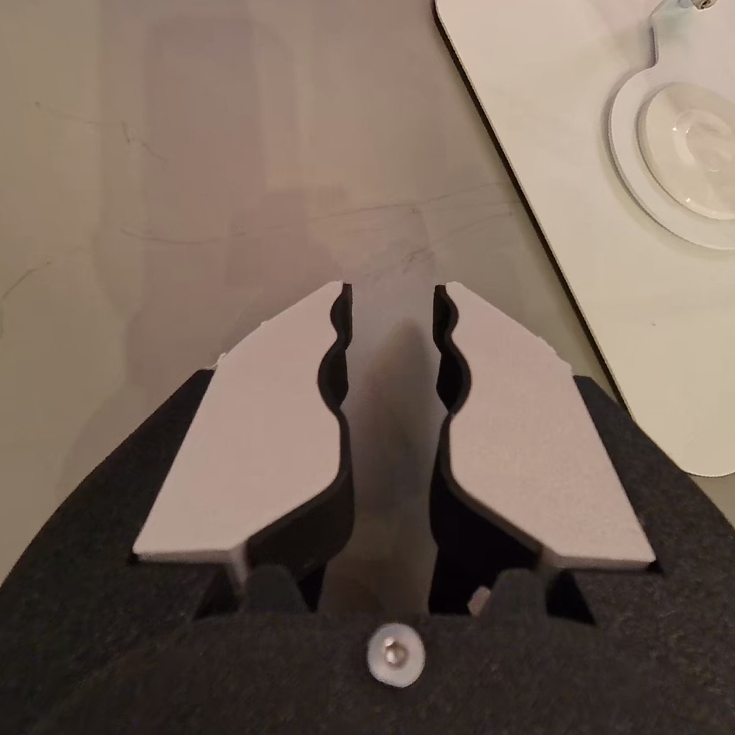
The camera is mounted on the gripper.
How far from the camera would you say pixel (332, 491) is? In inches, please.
Approximately 2.9 inches.

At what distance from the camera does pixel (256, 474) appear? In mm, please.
Approximately 75 millimetres.

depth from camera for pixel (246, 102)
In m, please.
Approximately 0.159 metres.

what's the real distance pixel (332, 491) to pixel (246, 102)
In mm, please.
Approximately 145 millimetres.

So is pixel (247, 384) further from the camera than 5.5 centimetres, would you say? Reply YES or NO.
YES.

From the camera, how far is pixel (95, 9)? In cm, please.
Approximately 15.5 centimetres.

